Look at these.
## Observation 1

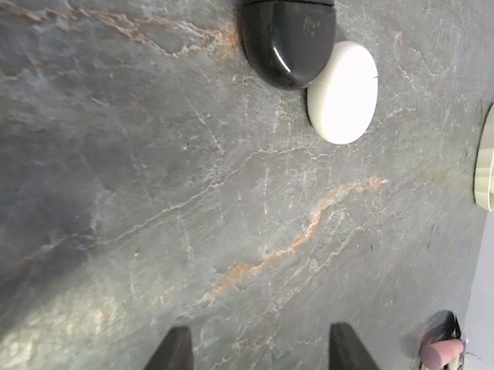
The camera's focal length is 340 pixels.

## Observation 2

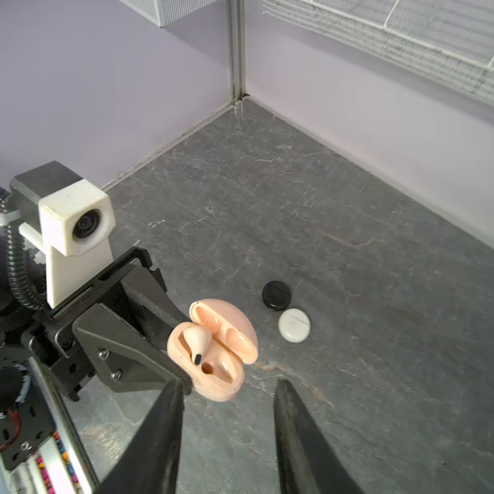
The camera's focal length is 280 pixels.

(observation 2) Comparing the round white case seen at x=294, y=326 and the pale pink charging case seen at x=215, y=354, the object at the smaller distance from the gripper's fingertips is the pale pink charging case.
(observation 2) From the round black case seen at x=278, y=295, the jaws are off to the left as seen in the photo.
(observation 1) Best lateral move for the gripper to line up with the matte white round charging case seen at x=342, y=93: right.
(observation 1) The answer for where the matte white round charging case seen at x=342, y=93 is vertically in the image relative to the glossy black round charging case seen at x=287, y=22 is down.
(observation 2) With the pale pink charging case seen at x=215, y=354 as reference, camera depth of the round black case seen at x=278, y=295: farther.
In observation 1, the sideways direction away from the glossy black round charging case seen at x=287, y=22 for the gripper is left.
